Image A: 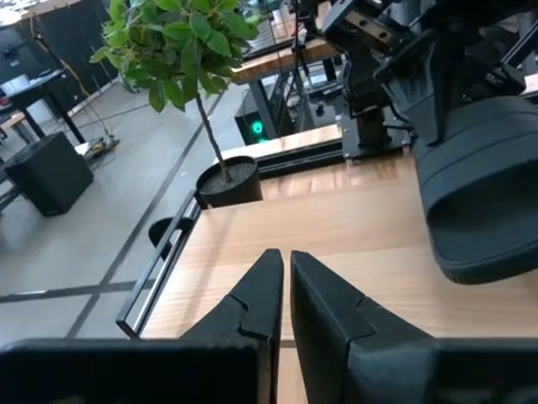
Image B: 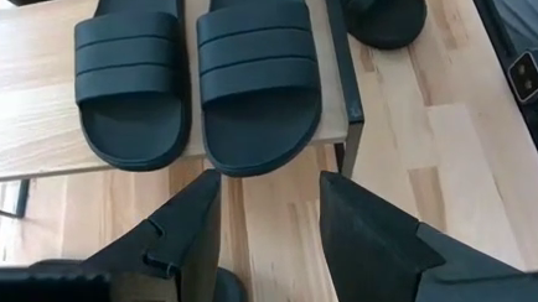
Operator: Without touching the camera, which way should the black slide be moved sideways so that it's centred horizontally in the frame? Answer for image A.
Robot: Left
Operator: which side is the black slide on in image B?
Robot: Left
